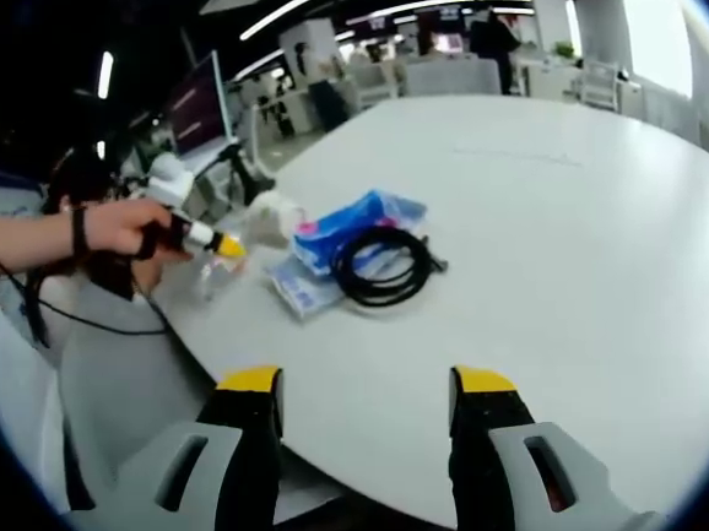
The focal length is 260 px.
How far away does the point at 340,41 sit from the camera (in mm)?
2707

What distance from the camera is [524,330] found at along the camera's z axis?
0.20 m

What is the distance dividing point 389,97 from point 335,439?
10.050 feet

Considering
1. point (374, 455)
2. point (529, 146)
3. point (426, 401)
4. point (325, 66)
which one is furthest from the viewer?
point (325, 66)

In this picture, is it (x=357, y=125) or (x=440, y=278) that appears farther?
(x=357, y=125)

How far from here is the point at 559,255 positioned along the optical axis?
231 mm

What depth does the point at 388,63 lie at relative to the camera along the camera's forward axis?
2.35m

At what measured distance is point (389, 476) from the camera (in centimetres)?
14.8

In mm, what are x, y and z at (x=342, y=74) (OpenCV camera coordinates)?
(-171, -2671, 2915)

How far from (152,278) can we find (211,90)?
477 millimetres

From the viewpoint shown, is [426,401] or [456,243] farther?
[456,243]

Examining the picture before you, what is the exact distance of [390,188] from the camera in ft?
1.40

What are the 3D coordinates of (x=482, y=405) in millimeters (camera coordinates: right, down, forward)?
(44, 49, 73)

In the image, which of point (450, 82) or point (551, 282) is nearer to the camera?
point (551, 282)

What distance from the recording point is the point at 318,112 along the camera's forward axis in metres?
3.23

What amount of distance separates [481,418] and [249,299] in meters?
0.33

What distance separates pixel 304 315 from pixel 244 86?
4.99 m

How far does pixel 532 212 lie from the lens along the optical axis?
289 millimetres

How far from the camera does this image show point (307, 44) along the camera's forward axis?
2.70 meters

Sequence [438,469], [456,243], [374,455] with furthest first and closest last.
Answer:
1. [456,243]
2. [374,455]
3. [438,469]

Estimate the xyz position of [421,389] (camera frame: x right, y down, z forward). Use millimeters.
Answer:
(55, 104, 195)

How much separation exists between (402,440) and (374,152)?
56.9 cm
